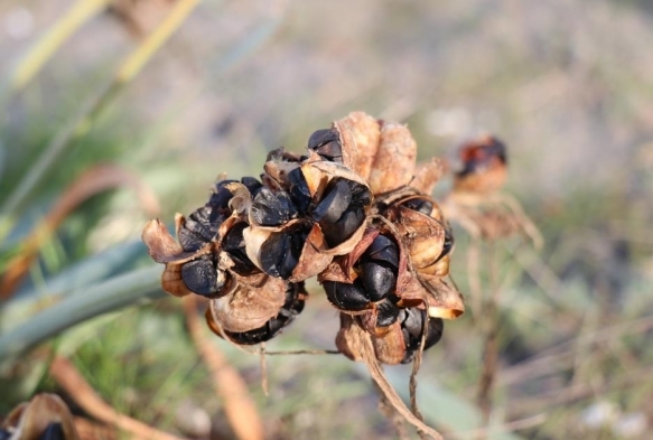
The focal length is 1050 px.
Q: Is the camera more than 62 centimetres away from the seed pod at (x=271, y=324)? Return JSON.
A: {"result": false}
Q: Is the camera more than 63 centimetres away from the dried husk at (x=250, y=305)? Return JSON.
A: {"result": false}
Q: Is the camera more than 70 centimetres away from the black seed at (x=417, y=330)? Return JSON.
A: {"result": false}
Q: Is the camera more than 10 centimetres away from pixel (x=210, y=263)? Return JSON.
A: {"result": true}
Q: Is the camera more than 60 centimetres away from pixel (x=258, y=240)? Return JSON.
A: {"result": false}
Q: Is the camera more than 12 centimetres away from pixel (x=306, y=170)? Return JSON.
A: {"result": true}
